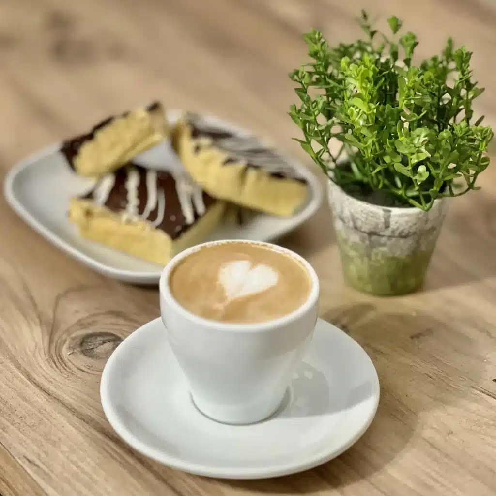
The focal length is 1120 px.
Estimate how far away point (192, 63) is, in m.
1.062
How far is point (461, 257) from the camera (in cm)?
77.2
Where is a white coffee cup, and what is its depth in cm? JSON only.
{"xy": [239, 351], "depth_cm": 58.5}
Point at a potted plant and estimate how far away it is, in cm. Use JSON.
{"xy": [388, 148], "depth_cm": 64.8}
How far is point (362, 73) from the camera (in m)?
0.644
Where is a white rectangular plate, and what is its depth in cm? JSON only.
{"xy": [61, 182], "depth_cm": 85.2}
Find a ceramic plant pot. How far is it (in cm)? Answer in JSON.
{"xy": [384, 243], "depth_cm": 70.5}
